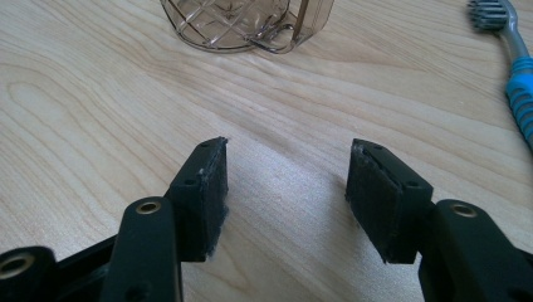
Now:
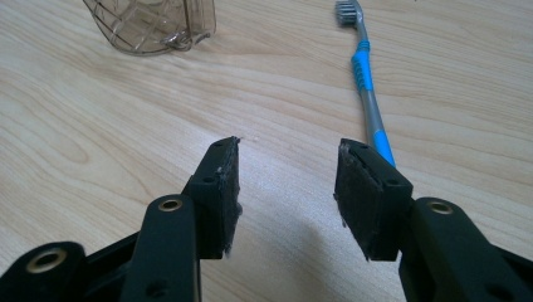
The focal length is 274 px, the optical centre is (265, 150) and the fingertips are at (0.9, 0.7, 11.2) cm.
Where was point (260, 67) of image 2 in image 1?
[375, 83]
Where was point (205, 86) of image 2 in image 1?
[302, 104]
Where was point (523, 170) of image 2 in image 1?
out of view
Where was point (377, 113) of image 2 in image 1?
out of view
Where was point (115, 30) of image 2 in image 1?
[189, 18]
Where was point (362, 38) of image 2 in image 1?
[521, 53]
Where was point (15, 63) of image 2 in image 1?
[58, 50]
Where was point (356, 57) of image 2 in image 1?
[520, 84]
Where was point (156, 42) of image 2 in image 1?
[239, 36]
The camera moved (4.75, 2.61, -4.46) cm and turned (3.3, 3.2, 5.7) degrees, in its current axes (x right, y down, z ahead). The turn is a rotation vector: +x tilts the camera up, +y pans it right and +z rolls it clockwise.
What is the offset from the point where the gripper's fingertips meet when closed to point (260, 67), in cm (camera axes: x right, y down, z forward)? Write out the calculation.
In image 1: (375, 83)
Lens distortion: small
With the camera's turn undone = (375, 83) rotated by (-3.3, -3.2, -5.7) degrees = (350, 91)
Disparity in x = 350 - 260 = 90 px
Pixels from centre = 350 - 265 = 85 px
Depth = (focal length * move right - pixels from centre * move ahead) / disparity = (274 * 4.75 - 85 * (-4.46)) / 90 = (1301.5 - (-379.1)) / 90 = 1680.6 / 90 = 18.7 cm
Right of the camera = (x - centre x) * depth / focal length = (260 - 265) * 18.7 / 274 = -0.3 cm
Down from the camera = (y - centre y) * depth / focal length = (67 - 150) * 18.7 / 274 = -5.7 cm
Offset = (right, down, depth) - fingertips = (-0.3, -5.7, 18.7) - (0.9, 0.7, 11.2) = (-1.2, -6.4, 7.5) cm
If I closed now, would that point be between the fingertips? no
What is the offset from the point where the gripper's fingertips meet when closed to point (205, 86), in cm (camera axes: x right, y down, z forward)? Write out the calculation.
In image 1: (302, 104)
Lens distortion: small
With the camera's turn undone = (302, 104) rotated by (-3.3, -3.2, -5.7) degrees = (282, 118)
Disparity in x = 282 - 205 = 77 px
Pixels from centre = 282 - 265 = 17 px
Depth = (focal length * move right - pixels from centre * move ahead) / disparity = (274 * 4.75 - 17 * (-4.46)) / 77 = (1301.5 - (-75.82)) / 77 = 1377.32 / 77 = 17.9 cm
Right of the camera = (x - centre x) * depth / focal length = (205 - 265) * 17.9 / 274 = -3.9 cm
Down from the camera = (y - centre y) * depth / focal length = (86 - 150) * 17.9 / 274 = -4.2 cm
Offset = (right, down, depth) - fingertips = (-3.9, -4.2, 17.9) - (0.9, 0.7, 11.2) = (-4.8, -4.9, 6.7) cm
If I closed now, would that point be between the fingertips? no
